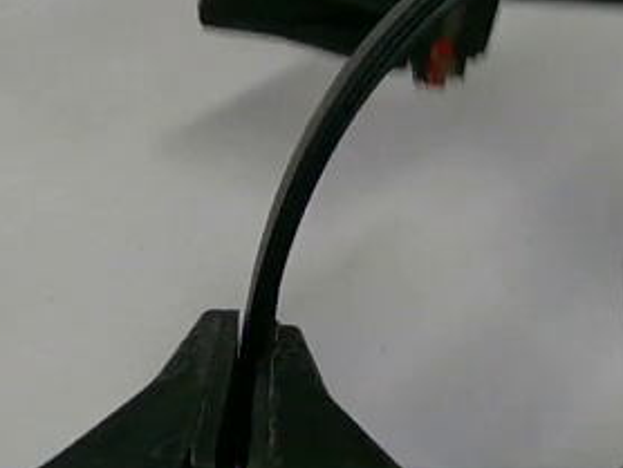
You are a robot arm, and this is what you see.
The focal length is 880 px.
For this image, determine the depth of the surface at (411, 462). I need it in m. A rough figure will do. 0.45 m
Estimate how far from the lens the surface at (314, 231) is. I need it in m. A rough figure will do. 0.48 m
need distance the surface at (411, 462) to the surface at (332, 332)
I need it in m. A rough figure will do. 0.08 m
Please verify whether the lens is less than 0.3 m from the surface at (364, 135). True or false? False
